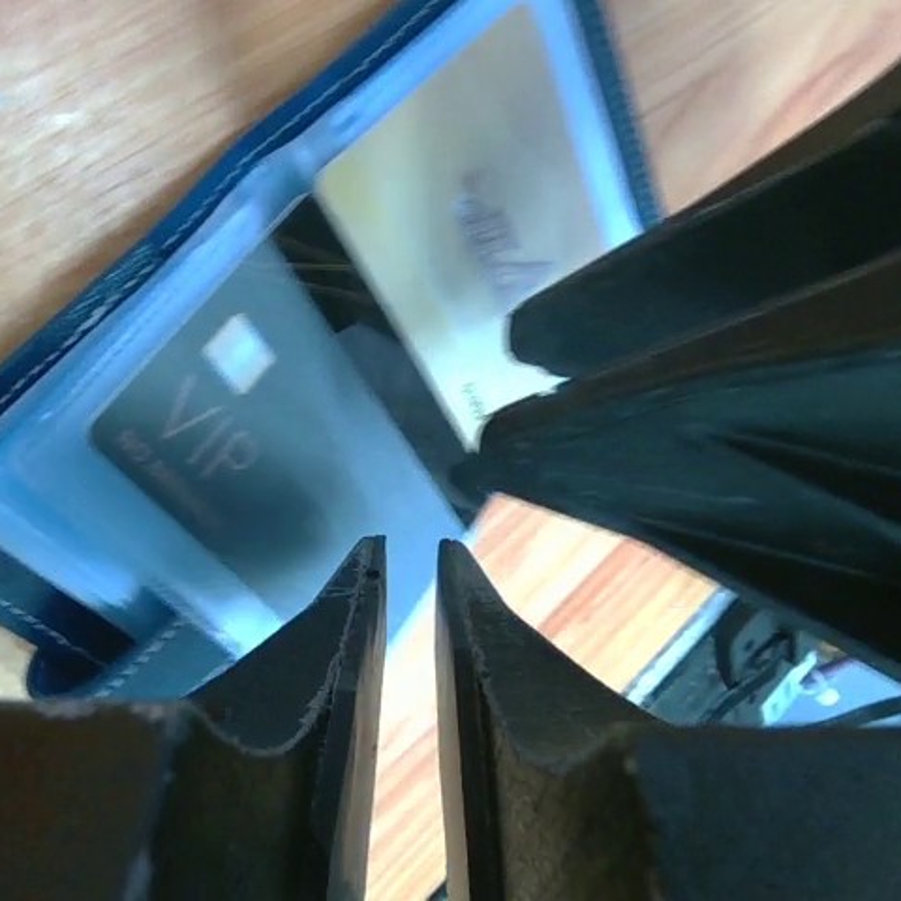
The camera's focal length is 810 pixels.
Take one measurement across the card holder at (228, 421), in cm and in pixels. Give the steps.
Physical span: about 15.7 cm
Opposite edges: (37, 647), (626, 100)
Apparent span = sqrt((626 - 37)^2 + (647 - 100)^2) = 804 px
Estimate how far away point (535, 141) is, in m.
0.159
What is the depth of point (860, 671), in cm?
42.7
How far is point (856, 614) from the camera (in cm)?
11.7
